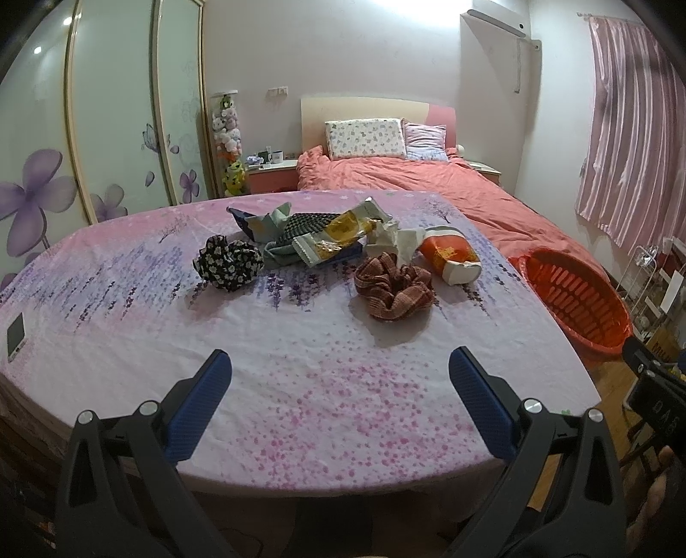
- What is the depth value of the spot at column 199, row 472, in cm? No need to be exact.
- 14 centimetres
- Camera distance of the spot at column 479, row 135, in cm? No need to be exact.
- 228 centimetres
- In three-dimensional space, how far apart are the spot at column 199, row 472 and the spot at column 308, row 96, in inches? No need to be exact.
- 99 inches
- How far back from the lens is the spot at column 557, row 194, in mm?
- 2053 millimetres
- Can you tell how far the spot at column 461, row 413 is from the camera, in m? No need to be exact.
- 0.18 metres
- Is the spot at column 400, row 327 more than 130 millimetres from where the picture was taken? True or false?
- true
